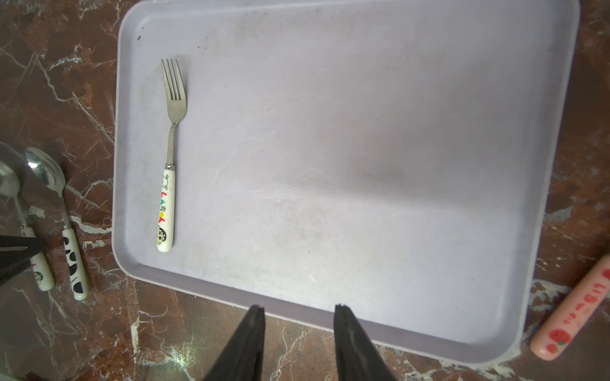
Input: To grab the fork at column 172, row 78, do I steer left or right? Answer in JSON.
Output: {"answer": "left"}
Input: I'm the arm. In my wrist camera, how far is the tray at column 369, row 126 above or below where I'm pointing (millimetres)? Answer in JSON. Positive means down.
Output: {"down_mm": -53}
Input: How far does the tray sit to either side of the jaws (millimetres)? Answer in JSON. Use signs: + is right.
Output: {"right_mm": 58}
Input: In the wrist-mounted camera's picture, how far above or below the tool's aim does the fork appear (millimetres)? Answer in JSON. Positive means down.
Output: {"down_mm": -87}
